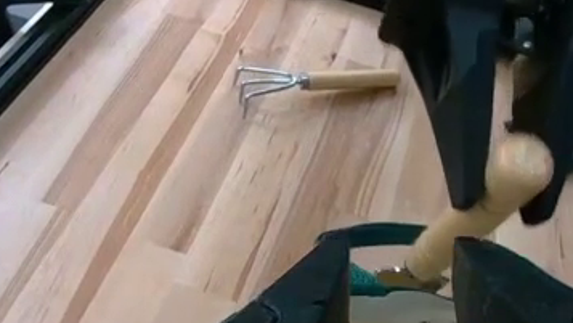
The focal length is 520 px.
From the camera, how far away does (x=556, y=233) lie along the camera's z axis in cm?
41.3

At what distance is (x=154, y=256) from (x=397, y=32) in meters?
0.264

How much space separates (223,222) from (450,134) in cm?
27.3

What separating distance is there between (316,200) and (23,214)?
0.212 metres

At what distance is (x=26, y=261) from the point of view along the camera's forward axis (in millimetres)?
374

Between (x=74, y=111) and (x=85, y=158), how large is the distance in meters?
0.050

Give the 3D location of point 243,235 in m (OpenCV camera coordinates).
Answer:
(-0.031, 0.056, 0.395)

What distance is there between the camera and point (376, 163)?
0.445 meters

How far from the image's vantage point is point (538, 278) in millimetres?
76

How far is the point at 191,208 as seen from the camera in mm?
406

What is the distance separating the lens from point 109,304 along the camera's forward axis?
35.9 cm

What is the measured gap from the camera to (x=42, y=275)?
0.368m

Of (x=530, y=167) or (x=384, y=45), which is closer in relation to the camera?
(x=530, y=167)

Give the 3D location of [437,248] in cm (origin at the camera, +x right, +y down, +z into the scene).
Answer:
(5.0, 2.9, 16.5)

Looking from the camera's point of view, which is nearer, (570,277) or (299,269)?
(299,269)

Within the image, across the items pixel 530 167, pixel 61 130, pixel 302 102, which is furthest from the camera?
pixel 302 102

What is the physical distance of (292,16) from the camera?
1.802 ft

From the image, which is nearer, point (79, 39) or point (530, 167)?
point (530, 167)

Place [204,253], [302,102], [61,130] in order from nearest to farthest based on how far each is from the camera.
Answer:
[204,253] < [61,130] < [302,102]

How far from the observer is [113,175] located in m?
0.419

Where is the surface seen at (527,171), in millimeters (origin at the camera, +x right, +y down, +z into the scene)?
(64, 3, 132)

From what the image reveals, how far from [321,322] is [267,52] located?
18.21 inches

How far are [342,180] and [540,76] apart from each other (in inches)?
10.84
